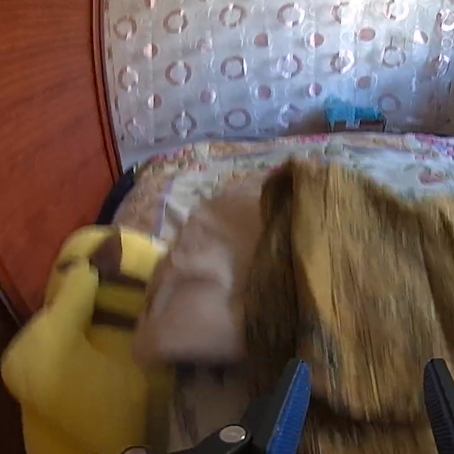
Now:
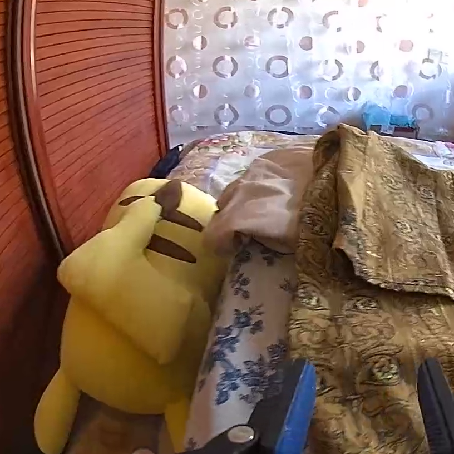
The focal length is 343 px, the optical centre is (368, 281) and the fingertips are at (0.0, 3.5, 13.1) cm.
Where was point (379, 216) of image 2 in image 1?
[353, 298]
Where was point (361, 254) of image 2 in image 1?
[335, 376]
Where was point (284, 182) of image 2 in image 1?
[224, 254]
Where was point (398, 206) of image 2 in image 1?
[376, 273]
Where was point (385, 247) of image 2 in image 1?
[365, 351]
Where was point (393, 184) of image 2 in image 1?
[367, 239]
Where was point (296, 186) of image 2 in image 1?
[239, 261]
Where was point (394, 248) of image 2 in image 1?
[377, 349]
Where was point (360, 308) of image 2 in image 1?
[339, 447]
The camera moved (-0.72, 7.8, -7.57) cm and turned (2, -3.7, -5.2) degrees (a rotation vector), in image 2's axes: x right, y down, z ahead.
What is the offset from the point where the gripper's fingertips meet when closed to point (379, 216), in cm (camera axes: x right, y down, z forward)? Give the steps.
Same point in image 1: (353, 298)
Lens distortion: small
Corrected for the turn = (353, 298) rotated by (-2, 3.7, 5.2) degrees = (373, 310)
Disparity in y = 310 - 216 = 94 px
Pixels from centre = 310 - 281 = 29 px
Depth = (focal length * move down - pixels from centre * move ahead) / disparity = (343 * 7.8 - 29 * (-7.57)) / 94 = (2675.4 - (-219.53)) / 94 = 2894.93 / 94 = 30.8 cm
Right of the camera = (x - centre x) * depth / focal length = (379 - 368) * 30.8 / 343 = 1.0 cm
Down from the camera = (y - centre y) * depth / focal length = (216 - 281) * 30.8 / 343 = -5.8 cm
Offset = (right, down, depth) - fingertips = (1.0, -5.8, 30.8) - (0.0, 3.5, 13.1) = (1.0, -9.3, 17.7) cm
Between the fingers? no
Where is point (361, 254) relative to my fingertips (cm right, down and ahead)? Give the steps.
Same point in image 1: (335, 376)
Lens distortion: small
Corrected for the turn = (335, 376) rotated by (-2, 3.7, 5.2) degrees = (348, 386)
Disparity in y = 386 - 254 = 132 px
Pixels from centre = 386 - 281 = 105 px
Depth = (focal length * move down - pixels from centre * move ahead) / disparity = (343 * 7.8 - 105 * (-7.57)) / 132 = (2675.4 - (-794.85)) / 132 = 3470.25 / 132 = 26.3 cm
Right of the camera = (x - centre x) * depth / focal length = (361 - 368) * 26.3 / 343 = -0.5 cm
Down from the camera = (y - centre y) * depth / focal length = (254 - 281) * 26.3 / 343 = -2.1 cm
Offset = (right, down, depth) - fingertips = (-0.5, -2.1, 26.3) - (0.0, 3.5, 13.1) = (-0.5, -5.6, 13.2) cm
Between the fingers? no
